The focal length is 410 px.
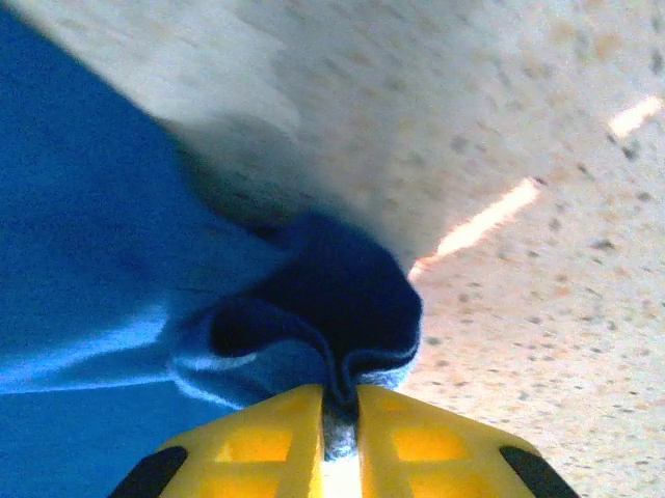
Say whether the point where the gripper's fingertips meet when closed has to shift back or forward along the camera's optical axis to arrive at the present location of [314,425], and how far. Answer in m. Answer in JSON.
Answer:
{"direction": "back", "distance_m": 0.023}

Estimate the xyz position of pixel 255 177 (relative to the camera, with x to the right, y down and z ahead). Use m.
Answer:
(-0.018, -0.017, 0.094)

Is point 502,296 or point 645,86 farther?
point 502,296

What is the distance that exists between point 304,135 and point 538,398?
0.356 feet

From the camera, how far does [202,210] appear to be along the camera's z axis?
3.60 inches

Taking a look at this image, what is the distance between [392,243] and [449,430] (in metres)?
0.05

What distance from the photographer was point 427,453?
0.07m

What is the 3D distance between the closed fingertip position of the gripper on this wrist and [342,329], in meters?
0.02

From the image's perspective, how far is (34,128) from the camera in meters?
0.08

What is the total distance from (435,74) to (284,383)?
7.6 cm

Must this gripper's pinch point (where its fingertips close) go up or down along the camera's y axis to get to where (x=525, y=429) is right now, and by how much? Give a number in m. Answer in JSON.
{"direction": "down", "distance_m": 0.025}

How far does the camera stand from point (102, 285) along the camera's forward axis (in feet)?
0.32

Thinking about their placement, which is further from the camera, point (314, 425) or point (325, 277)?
point (325, 277)

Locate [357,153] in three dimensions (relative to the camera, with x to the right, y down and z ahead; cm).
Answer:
(0.5, -2.2, 8.8)

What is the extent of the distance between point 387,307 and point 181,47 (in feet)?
0.24

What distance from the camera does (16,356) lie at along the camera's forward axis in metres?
0.11

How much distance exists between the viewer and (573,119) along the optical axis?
0.261 ft

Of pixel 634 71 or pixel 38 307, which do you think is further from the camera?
pixel 38 307

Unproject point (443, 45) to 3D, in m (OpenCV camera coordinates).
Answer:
(0.020, -0.038, 0.074)

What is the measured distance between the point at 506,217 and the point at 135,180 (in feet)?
0.28

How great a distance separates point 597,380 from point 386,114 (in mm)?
102

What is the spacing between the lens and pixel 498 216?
0.306ft

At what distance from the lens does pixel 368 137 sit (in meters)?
0.09

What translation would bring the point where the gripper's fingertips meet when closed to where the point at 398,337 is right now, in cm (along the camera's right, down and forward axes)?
(1.5, -1.4, 0.8)

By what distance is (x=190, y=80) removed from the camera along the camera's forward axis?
0.08 meters
